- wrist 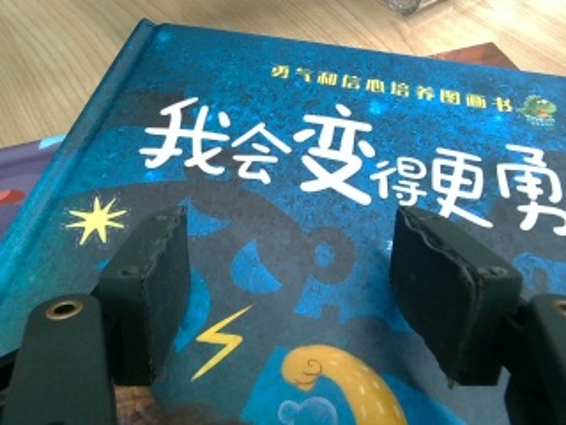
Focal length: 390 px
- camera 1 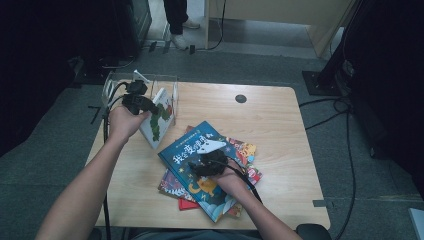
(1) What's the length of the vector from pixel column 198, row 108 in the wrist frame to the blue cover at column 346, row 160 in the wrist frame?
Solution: 6cm
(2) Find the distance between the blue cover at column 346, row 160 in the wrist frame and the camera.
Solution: 13cm
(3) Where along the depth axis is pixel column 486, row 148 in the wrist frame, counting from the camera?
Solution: 14cm
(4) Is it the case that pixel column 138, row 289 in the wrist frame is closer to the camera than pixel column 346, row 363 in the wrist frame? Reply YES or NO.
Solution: YES
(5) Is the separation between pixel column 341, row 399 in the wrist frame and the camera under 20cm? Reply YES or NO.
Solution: YES
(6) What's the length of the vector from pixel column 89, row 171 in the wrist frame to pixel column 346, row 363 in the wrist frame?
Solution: 10cm
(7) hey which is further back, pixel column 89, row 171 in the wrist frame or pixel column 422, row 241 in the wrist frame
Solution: pixel column 89, row 171 in the wrist frame
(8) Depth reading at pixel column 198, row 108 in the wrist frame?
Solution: 14cm
